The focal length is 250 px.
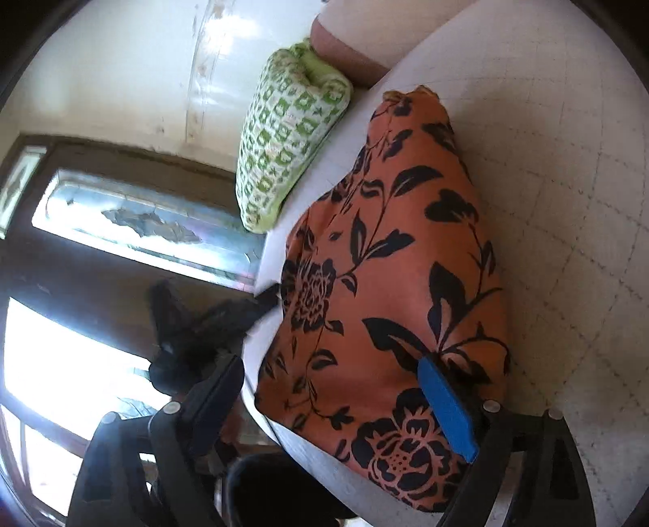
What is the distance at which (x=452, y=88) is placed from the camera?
0.179 metres

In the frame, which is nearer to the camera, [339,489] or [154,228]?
[339,489]

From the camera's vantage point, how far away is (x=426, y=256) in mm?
106

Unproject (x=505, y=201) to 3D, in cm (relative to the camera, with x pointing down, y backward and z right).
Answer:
(-5.0, -11.7, 10.8)

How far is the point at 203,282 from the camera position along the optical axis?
1044 millimetres

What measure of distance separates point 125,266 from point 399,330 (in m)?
1.190

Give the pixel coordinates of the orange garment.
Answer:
(389, 259)

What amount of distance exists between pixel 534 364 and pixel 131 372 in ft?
4.510

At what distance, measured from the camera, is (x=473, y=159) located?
145 millimetres

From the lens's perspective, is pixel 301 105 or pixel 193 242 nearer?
pixel 301 105

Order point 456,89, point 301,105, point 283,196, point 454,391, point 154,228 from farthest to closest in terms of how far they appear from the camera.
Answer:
point 154,228
point 283,196
point 301,105
point 456,89
point 454,391

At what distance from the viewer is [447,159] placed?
11.9 cm

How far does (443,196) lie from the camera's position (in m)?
0.110

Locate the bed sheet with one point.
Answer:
[568, 202]

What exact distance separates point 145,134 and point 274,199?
3.599 ft

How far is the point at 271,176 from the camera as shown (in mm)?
585

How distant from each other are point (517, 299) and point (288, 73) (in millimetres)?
622

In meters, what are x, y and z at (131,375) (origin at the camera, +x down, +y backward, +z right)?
(0.448, -0.874, -0.959)

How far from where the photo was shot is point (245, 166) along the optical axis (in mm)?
616
